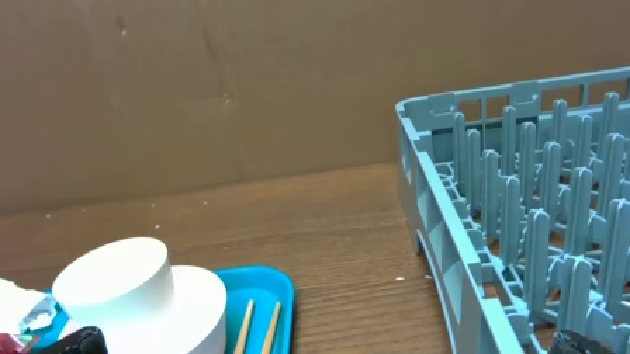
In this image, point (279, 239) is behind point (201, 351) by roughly 19 cm.
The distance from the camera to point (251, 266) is 46 cm.
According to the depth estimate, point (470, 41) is 56 cm from the camera.
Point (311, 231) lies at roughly 50 cm from the camera.
